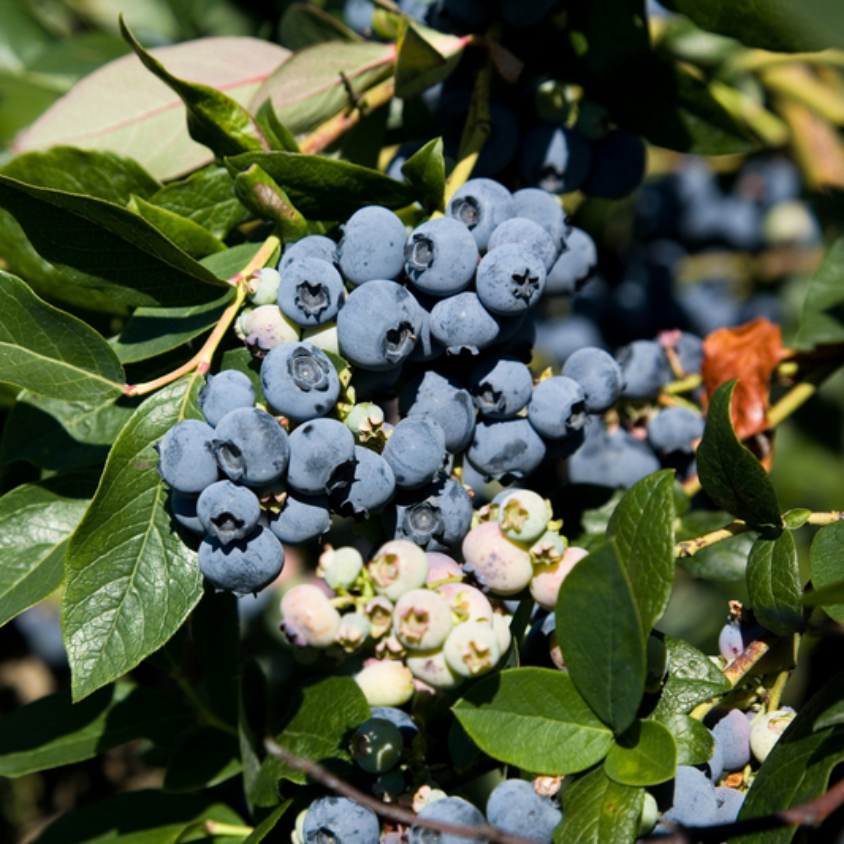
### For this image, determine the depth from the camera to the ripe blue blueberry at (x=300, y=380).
The camera is 22.7 centimetres from the ripe blue blueberry at (x=300, y=380).

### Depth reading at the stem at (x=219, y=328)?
Close to 24.8 centimetres.

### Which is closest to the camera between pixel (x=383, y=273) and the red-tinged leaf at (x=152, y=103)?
Pixel (x=383, y=273) is closest.

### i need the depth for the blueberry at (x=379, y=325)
23.3 centimetres from the camera.

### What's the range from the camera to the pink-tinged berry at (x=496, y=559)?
Close to 23.6 centimetres.

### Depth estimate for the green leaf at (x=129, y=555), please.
The camera is 23.7 centimetres from the green leaf at (x=129, y=555).

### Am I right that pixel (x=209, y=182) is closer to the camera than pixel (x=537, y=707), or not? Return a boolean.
False

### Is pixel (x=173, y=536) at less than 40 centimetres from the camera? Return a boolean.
True

